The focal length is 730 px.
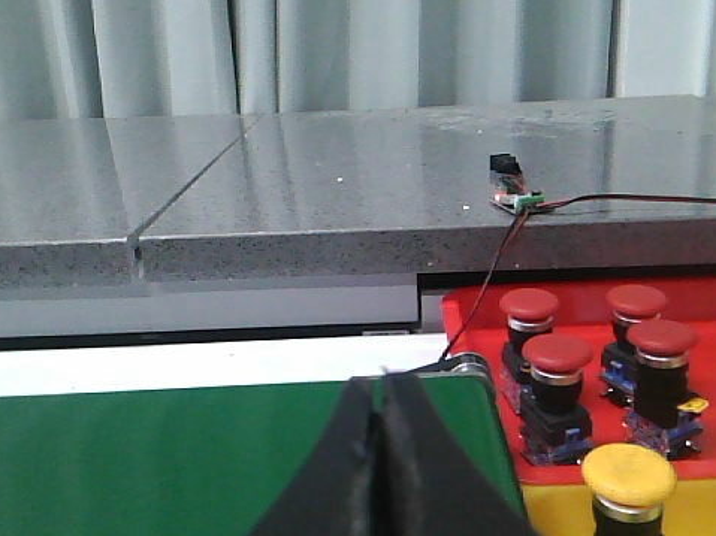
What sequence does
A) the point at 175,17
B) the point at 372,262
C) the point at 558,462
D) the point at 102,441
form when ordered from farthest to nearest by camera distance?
1. the point at 175,17
2. the point at 372,262
3. the point at 558,462
4. the point at 102,441

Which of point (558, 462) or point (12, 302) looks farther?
point (12, 302)

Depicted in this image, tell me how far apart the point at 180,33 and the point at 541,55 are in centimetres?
57.9

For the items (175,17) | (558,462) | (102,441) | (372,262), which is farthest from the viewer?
(175,17)

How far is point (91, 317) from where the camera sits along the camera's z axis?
62.2cm

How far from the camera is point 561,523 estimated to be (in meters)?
0.38

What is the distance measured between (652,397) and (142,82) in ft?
3.28

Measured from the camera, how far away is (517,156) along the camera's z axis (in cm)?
78.8

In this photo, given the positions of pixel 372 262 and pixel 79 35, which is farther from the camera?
pixel 79 35

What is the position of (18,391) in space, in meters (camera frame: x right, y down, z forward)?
(-0.254, 0.092, 0.568)

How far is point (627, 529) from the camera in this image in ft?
1.02

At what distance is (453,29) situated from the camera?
117.2 cm

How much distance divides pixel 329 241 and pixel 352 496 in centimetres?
50.1

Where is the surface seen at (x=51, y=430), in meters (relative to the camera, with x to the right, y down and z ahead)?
(-0.154, 0.081, 0.380)

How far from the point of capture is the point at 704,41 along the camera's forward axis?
1.11 metres

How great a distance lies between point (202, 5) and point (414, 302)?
72.6 cm

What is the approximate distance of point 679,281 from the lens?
58.8 cm

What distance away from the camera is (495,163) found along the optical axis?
0.72m

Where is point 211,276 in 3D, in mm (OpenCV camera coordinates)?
(-117, 7, 594)

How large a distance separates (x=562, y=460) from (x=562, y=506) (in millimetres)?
45

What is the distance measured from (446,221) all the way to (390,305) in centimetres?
8.5

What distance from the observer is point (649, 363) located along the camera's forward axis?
1.383ft
